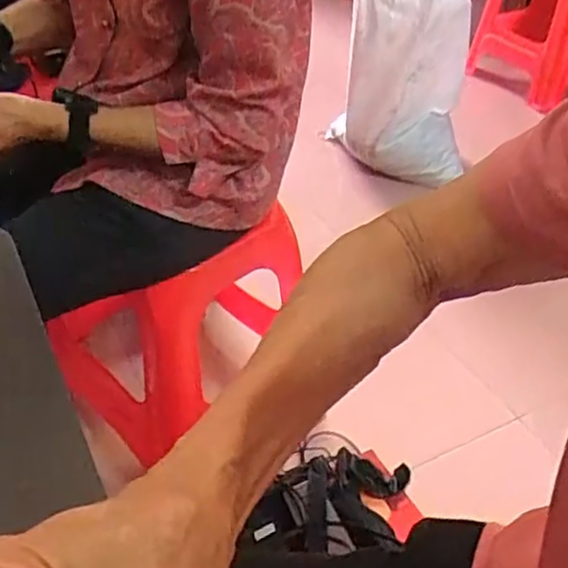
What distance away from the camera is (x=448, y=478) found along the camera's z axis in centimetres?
128.6

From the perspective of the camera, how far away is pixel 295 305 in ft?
1.106

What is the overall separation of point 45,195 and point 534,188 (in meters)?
0.653

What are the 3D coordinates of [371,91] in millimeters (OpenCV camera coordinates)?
(221, -487, 1721)

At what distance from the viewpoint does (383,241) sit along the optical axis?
0.390 m

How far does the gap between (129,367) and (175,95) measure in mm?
748

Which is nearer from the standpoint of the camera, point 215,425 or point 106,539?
point 106,539

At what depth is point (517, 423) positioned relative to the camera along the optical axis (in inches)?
52.15

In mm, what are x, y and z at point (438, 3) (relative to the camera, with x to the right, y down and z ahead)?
(350, -638, 1541)

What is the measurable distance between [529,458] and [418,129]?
904mm

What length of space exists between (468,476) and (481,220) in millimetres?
1053

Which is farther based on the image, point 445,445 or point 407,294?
point 445,445

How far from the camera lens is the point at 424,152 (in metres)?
1.871

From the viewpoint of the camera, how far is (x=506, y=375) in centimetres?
132.3

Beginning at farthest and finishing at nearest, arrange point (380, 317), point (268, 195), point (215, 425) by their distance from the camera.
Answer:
1. point (268, 195)
2. point (380, 317)
3. point (215, 425)

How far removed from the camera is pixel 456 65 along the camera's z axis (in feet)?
5.648

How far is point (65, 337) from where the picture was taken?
137.7cm

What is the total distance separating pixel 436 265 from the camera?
0.376 m

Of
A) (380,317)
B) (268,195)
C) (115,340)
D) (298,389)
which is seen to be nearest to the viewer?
(298,389)

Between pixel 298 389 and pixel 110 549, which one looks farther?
pixel 298 389

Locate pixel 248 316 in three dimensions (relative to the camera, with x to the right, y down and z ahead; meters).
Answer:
(-0.068, 0.061, 1.299)

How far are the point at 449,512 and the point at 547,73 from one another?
1506 millimetres

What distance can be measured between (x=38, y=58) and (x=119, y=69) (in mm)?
216
